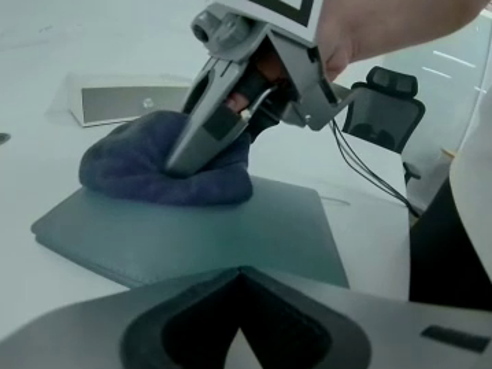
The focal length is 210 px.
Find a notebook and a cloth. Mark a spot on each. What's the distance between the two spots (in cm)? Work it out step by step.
Notebook: at (207, 239), depth: about 14.1 cm
Cloth: at (148, 170), depth: about 15.6 cm
Offset in the image plane: about 6.9 cm
Depth offset = 15.6 - 14.1 = 1.5 cm
Total distance = sqrt(offset in the image plane^2 + depth offset^2) = sqrt(6.9^2 + 1.5^2) = 7.1 cm
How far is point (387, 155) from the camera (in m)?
0.462
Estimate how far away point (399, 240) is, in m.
0.176
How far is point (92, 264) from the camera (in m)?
0.099
